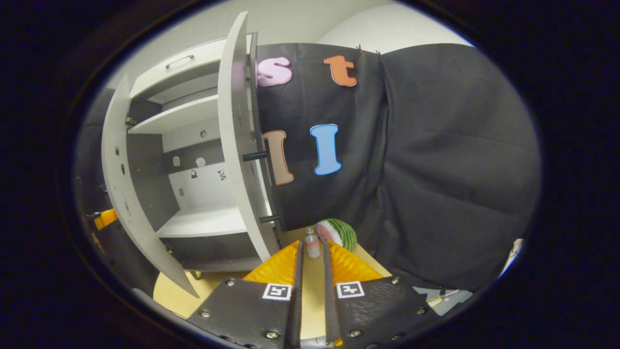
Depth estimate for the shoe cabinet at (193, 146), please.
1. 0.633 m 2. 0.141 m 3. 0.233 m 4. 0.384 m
4.
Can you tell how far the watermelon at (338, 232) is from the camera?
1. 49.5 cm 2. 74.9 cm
1.
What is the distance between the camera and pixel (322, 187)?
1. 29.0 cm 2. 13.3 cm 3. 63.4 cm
3.
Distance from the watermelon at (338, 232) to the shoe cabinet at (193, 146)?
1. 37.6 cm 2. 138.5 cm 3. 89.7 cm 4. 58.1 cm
4.
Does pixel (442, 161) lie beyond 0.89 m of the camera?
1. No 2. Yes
1.
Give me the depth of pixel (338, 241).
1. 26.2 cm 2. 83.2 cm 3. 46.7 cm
3.
